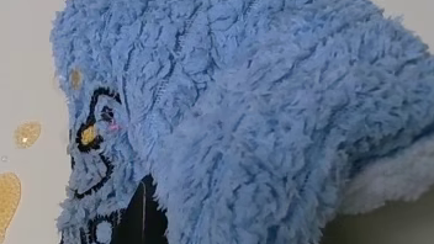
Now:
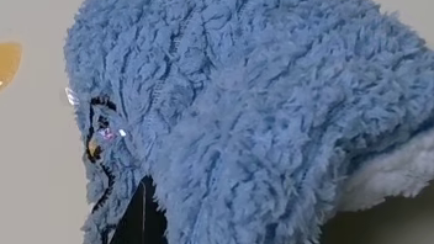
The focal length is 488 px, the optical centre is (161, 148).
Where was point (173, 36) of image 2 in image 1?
moved
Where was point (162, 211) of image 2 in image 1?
on the gripper
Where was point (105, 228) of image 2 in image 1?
on the gripper
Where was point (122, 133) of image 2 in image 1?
moved
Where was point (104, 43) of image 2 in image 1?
moved
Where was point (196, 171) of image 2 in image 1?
moved
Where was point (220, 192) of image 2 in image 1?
moved
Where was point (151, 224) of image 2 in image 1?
on the gripper
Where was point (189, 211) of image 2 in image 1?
moved
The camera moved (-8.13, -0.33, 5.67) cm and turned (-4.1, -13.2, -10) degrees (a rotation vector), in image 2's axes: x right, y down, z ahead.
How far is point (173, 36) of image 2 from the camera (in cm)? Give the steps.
Same point in image 1: it moved, so can't triangulate
Estimated depth ≈ 10.5 cm
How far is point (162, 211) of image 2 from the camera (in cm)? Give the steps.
Same point in image 1: it moves with the camera, so can't triangulate
Estimated depth ≈ 8.9 cm
